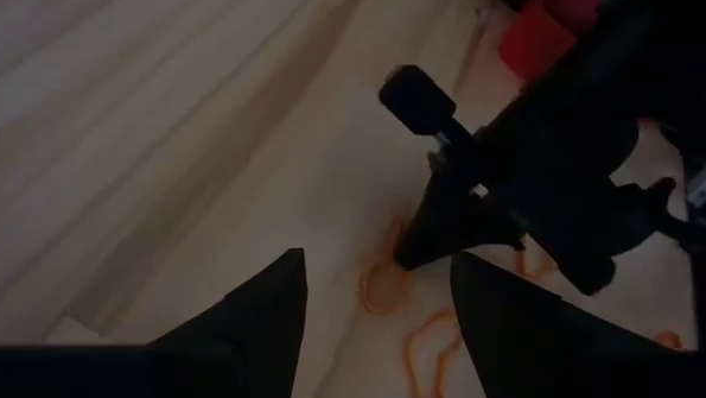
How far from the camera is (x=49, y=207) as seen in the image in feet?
0.661

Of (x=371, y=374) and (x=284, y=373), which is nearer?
(x=284, y=373)

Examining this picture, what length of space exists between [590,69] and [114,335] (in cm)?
26.4

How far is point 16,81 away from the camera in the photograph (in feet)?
0.723

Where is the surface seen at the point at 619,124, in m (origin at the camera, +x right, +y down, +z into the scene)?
(0.123, -0.035, 0.178)

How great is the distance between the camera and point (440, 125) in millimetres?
227

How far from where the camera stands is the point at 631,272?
0.378 metres

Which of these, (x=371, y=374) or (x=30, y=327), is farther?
(x=371, y=374)

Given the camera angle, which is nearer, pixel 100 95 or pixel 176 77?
pixel 100 95

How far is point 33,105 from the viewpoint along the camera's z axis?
219mm

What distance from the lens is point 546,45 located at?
1.322ft

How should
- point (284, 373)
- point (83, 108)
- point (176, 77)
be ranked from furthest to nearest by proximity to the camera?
point (176, 77) → point (83, 108) → point (284, 373)

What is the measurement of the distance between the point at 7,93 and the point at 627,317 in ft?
1.632

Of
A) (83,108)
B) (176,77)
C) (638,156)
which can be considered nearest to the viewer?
(83,108)

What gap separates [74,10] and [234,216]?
0.580 feet

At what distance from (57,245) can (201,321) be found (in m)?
0.183

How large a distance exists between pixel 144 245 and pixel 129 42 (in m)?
0.145

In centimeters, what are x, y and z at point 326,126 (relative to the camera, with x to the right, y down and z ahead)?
(-2.0, -5.6, 29.8)

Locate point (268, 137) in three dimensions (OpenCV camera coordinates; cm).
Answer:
(-6.0, -4.4, 27.4)

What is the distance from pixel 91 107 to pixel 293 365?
8.81 inches

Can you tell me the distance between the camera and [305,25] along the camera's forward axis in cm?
33.3

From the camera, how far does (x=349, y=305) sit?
24.7 centimetres

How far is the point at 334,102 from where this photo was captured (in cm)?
31.1
